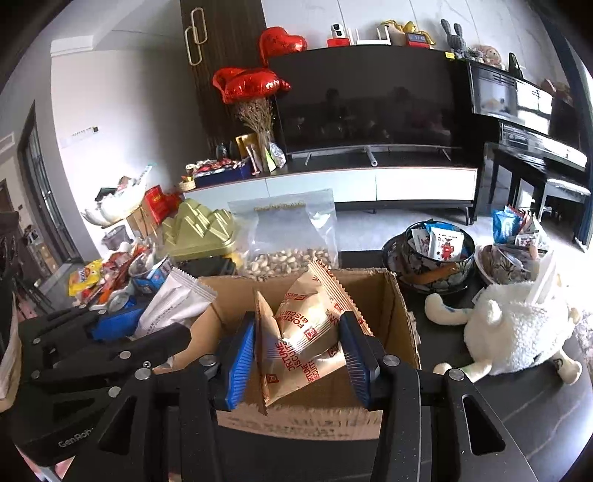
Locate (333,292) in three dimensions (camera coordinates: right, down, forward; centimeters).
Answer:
(1.9, 2.1, 13.0)

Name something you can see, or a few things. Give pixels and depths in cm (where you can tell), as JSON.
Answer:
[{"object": "open cardboard box", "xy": [393, 304], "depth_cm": 21.3}, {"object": "white plush sheep", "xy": [511, 333]}, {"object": "gold tin", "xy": [200, 230], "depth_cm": 43.8}]

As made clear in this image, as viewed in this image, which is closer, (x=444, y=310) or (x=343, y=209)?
(x=444, y=310)

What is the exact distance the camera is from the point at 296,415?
0.430 feet

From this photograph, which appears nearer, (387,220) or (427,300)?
(427,300)

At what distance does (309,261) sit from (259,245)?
10.6cm

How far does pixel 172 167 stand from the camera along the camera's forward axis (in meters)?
2.523

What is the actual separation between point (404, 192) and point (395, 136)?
433 mm

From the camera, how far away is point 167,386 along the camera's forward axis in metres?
0.063

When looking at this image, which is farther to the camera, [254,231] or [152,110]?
[152,110]

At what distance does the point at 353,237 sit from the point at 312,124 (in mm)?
793

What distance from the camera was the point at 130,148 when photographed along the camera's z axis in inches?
71.54

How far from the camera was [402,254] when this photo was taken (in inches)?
16.48

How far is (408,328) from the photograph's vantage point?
6.45 inches

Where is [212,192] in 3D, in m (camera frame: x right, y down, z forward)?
(-0.578, -0.416, 1.390)

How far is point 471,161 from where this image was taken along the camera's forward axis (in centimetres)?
108.1

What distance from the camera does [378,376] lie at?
0.238 feet

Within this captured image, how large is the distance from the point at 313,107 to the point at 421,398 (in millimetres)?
1563
